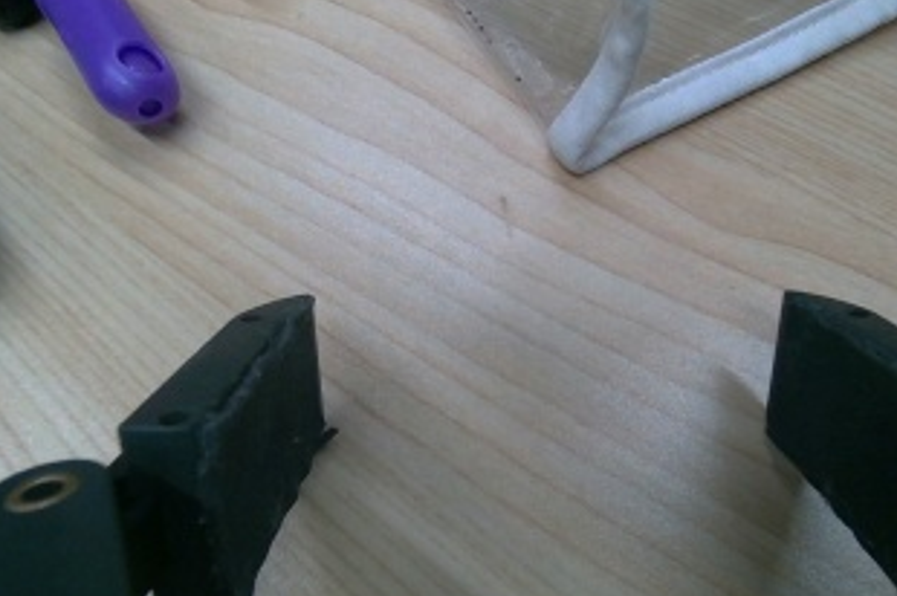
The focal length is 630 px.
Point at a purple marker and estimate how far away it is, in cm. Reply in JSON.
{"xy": [125, 70], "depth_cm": 12.3}
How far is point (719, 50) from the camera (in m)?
0.15
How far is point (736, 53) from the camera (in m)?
0.14
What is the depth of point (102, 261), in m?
0.12
